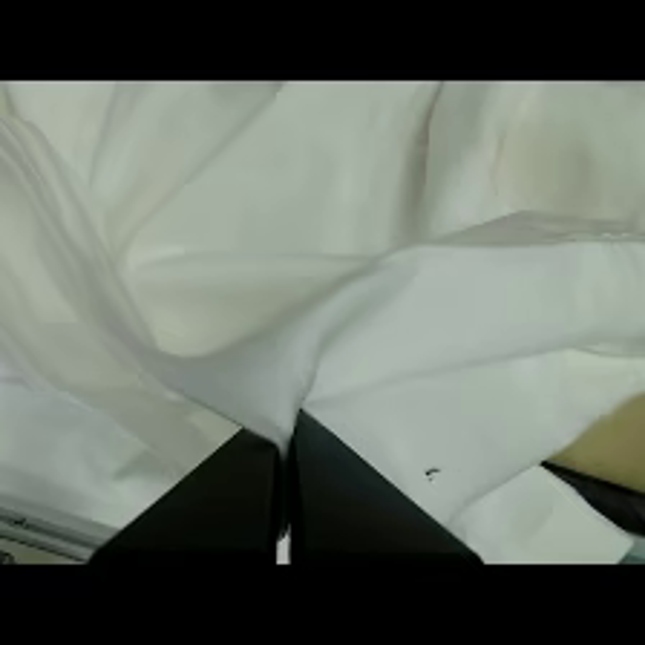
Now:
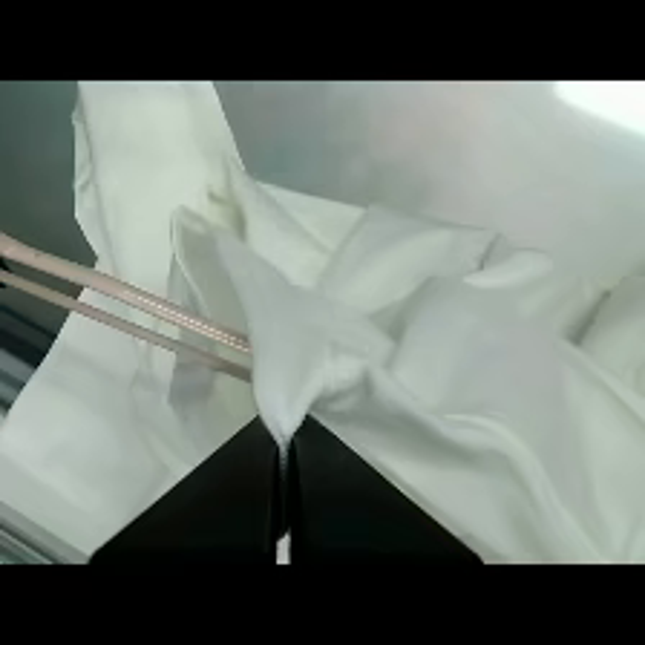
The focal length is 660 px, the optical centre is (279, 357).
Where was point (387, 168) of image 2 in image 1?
out of view
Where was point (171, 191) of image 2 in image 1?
out of view
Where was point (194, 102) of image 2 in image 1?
out of view
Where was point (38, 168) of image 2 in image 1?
out of view
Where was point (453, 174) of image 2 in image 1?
out of view
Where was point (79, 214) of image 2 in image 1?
out of view
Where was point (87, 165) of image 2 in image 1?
out of view
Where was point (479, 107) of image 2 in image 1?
out of view
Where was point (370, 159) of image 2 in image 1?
out of view
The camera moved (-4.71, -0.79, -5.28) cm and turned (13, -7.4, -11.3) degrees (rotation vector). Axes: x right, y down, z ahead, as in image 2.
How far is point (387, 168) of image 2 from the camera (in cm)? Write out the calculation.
Same point in image 1: out of view, so can't triangulate
Depth by eye ≈ 43.1 cm
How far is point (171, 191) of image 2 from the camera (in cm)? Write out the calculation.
Same point in image 1: out of view, so can't triangulate
Depth by eye ≈ 46.1 cm
